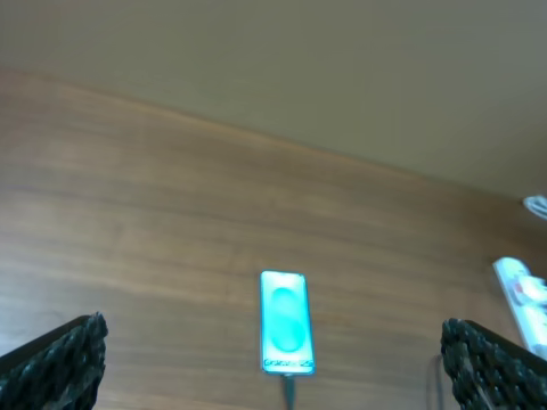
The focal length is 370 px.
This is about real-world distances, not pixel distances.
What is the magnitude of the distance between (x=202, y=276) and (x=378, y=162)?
488 mm

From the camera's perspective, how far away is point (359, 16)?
1.901 ft

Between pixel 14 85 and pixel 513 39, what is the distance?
84.7 centimetres

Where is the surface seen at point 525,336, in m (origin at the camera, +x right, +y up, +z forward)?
(0.441, -0.230, 0.629)

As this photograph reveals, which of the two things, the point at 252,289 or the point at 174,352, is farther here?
the point at 252,289

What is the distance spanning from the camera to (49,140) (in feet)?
1.924

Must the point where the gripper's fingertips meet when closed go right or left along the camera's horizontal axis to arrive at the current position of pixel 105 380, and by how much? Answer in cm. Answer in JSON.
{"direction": "left", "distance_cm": 18.7}

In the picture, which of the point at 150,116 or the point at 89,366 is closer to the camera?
the point at 89,366

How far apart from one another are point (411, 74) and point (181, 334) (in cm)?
56.9

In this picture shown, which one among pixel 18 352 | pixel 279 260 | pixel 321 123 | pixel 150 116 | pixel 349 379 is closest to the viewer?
pixel 18 352

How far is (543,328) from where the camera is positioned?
24.50 inches

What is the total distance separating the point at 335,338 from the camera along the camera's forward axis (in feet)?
1.715

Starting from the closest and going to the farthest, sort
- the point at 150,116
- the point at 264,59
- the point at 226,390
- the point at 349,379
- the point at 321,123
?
1. the point at 226,390
2. the point at 349,379
3. the point at 264,59
4. the point at 150,116
5. the point at 321,123

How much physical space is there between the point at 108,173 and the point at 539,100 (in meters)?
0.791

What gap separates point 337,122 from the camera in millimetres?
737

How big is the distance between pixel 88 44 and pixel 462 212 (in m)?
0.798

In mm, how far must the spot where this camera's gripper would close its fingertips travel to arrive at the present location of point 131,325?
414

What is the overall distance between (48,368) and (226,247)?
1.602ft

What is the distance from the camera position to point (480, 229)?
2.565 feet

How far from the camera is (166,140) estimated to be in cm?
66.3

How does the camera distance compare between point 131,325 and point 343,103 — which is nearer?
point 131,325

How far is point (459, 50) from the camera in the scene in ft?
2.032

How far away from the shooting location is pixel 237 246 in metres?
0.570

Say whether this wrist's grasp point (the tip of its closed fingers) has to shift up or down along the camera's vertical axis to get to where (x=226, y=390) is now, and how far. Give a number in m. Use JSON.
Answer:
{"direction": "down", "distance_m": 0.187}

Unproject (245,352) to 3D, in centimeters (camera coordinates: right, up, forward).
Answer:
(-3.6, -18.9, 47.3)

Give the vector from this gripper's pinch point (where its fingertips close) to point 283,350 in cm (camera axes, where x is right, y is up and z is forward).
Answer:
(1.2, -15.8, 39.0)

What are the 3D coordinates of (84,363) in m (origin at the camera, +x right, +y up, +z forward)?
(-0.045, -0.038, 0.089)
